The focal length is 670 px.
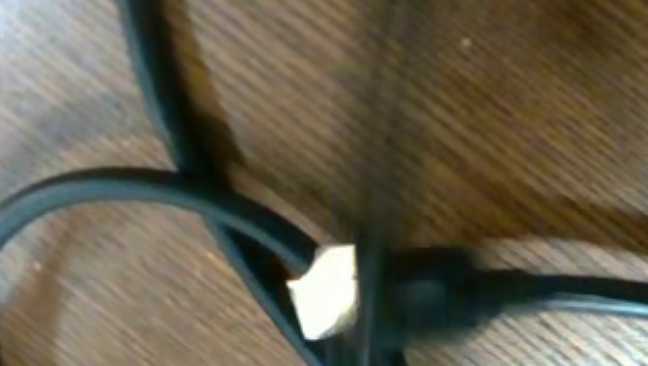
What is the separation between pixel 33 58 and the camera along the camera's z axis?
127 mm

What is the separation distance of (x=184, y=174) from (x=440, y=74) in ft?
0.158

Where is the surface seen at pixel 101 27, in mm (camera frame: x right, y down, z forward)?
(-37, -26, 120)

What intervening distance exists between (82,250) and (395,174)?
2.67 inches

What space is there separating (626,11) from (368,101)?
0.040 metres

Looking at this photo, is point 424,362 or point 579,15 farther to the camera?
point 424,362

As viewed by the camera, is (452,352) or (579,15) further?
(452,352)

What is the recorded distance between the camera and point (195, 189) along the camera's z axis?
118 millimetres

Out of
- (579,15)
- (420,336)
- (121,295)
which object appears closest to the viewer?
(579,15)

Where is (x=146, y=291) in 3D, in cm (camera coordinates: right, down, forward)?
(-3.5, 2.2, 13.4)

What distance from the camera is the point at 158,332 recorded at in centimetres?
13.6

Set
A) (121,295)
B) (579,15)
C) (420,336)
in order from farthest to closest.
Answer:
(121,295)
(420,336)
(579,15)

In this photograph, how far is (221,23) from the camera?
112 mm

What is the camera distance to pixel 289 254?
0.370 feet

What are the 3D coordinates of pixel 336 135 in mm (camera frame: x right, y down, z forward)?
(2, -7, 110)

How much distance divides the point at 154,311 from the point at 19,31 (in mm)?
57

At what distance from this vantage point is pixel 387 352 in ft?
0.374

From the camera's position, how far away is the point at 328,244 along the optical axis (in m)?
0.117

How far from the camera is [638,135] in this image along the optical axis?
93 mm

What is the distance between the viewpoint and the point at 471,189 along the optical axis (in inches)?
4.12

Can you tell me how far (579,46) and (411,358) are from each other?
0.197ft

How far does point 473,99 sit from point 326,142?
25mm
